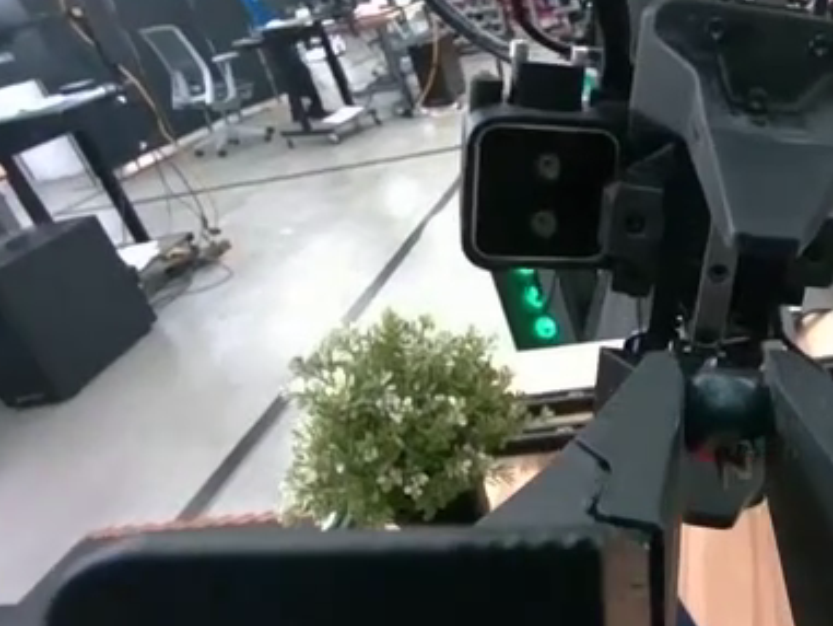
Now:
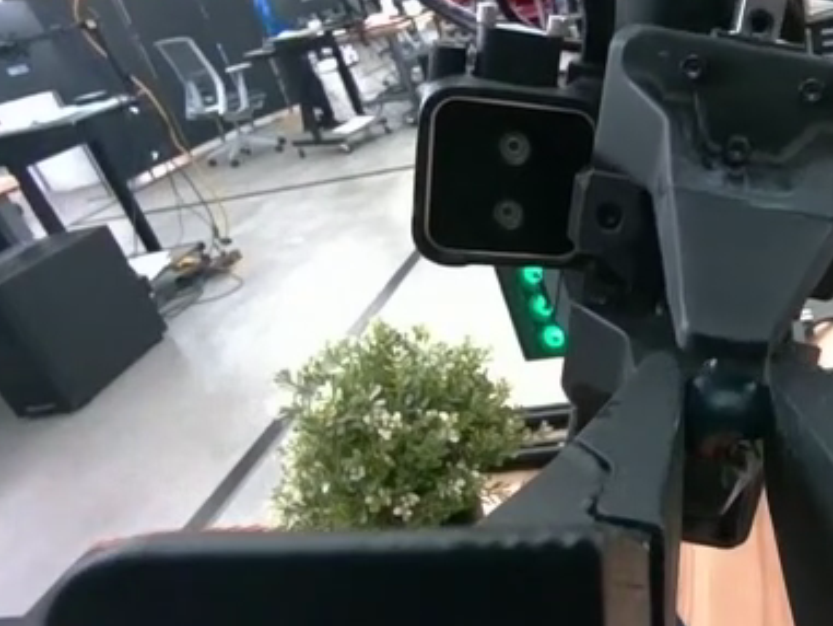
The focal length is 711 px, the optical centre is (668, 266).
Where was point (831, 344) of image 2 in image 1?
[819, 335]
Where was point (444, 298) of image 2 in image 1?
[433, 288]
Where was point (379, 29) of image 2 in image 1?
[368, 19]
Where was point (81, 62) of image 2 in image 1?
[68, 51]
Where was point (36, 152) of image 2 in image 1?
[22, 141]
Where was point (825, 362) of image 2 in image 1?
[815, 352]
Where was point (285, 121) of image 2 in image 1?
[273, 111]
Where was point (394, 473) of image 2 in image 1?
[405, 455]
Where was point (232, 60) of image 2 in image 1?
[219, 49]
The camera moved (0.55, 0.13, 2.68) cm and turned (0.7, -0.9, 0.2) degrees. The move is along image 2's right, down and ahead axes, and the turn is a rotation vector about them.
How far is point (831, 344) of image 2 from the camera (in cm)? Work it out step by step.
Match in image 1: (819, 335)
Lens distortion: small
Without the rotation = (819, 335) rotated by (-0.7, 0.9, -0.2) degrees = (831, 343)
Shift in y = 343 − 344 = -1 px, too small to triangulate
Estimated depth ≈ 77.0 cm
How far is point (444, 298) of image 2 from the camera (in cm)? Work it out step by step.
Match in image 1: (433, 288)
Lens distortion: small
Without the rotation = (433, 288) rotated by (-0.7, 0.9, -0.2) degrees = (445, 297)
Shift in x = 445 − 444 = 1 px, too small to triangulate
Estimated depth ≈ 307.2 cm
